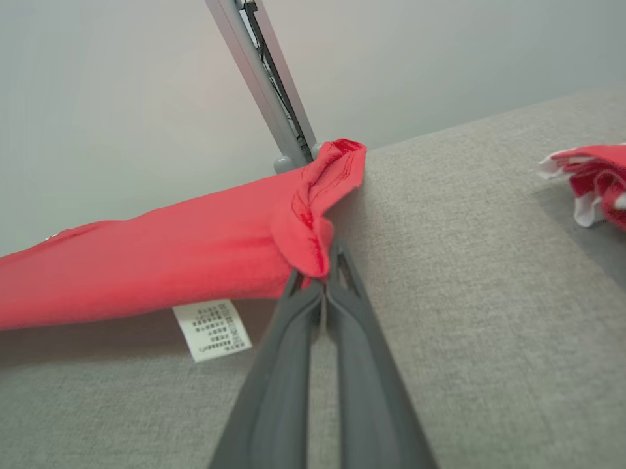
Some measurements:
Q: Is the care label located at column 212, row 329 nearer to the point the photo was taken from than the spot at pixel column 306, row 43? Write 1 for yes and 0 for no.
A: 1
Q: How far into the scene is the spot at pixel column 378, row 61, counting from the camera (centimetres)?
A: 49.7 cm
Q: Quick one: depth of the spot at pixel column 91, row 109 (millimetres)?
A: 561 mm
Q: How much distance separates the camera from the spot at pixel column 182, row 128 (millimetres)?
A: 578 mm
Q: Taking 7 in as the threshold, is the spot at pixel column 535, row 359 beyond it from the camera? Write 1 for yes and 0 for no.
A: 0
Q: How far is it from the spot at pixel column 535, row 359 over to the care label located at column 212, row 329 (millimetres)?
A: 126 mm
